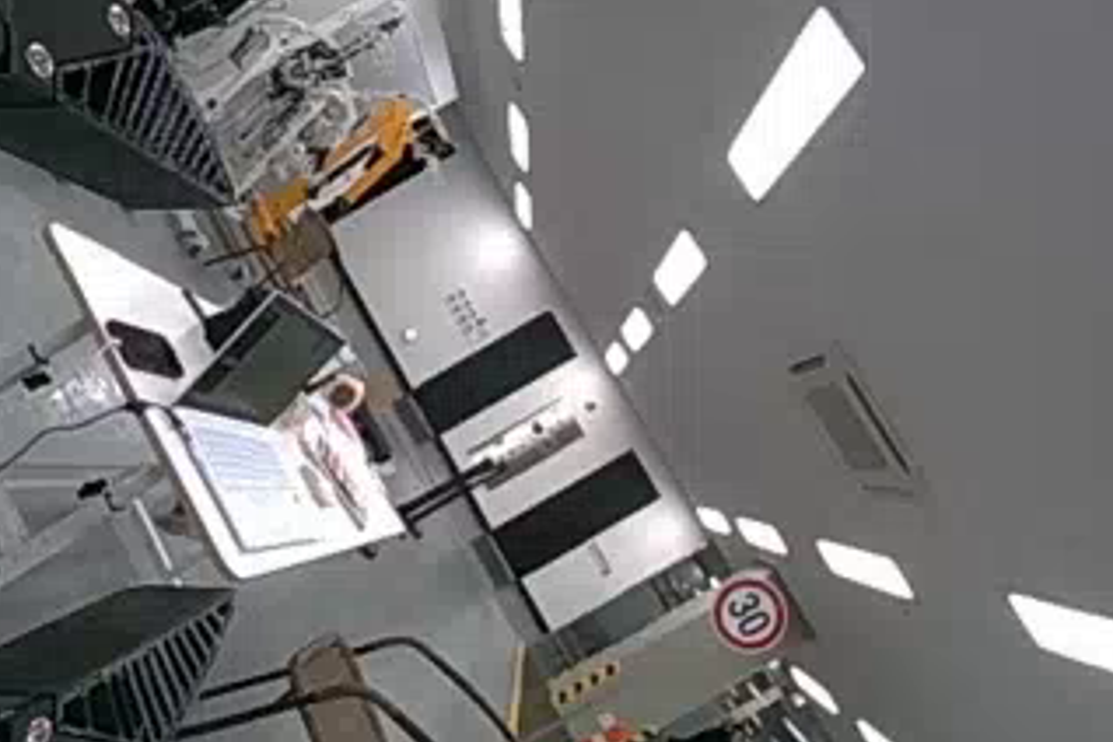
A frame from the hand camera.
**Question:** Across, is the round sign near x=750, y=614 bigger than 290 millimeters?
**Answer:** Yes

